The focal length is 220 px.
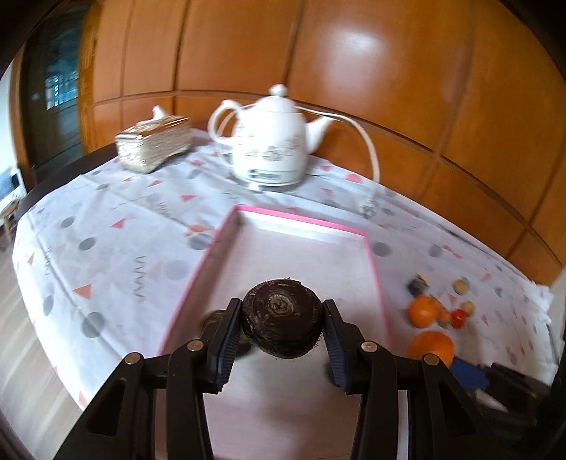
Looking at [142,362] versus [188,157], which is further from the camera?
[188,157]

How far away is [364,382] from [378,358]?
1.1 centimetres

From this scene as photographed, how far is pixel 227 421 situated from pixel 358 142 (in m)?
0.537

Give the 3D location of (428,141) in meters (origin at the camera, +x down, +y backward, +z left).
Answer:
(-0.236, -0.363, -0.333)

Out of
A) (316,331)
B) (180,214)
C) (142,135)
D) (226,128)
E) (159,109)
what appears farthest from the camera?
(226,128)

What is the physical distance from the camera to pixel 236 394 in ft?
0.471

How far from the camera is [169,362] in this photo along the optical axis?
65 mm

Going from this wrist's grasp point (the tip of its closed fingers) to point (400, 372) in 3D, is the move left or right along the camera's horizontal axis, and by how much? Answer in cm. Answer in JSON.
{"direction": "right", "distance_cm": 4.6}

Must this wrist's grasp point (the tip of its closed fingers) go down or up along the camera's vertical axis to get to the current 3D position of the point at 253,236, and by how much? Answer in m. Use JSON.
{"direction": "up", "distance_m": 0.049}

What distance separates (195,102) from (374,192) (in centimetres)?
57.3

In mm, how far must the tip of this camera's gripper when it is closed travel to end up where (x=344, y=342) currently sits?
56

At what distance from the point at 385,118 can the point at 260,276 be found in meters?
0.428

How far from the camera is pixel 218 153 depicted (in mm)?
495

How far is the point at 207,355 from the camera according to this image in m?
0.073

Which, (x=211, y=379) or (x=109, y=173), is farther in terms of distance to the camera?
(x=109, y=173)

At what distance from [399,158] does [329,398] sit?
487mm

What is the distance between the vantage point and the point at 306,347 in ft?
0.327

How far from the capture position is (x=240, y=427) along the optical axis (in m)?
0.122

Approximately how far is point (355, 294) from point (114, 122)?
1.161 meters

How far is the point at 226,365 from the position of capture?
0.077 m

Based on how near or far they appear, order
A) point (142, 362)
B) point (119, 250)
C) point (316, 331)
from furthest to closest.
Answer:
point (119, 250)
point (316, 331)
point (142, 362)

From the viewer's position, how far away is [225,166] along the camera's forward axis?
17.78 inches

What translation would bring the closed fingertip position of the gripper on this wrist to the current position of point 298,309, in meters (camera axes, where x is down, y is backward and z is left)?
(-0.004, 0.027, -0.009)

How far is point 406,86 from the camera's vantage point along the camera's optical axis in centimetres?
31.1

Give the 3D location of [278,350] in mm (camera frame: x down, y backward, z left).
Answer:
(51, -98, 1)

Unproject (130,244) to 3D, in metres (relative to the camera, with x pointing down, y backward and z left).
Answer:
(-0.003, -0.245, 0.204)

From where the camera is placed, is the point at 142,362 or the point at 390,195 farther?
the point at 390,195
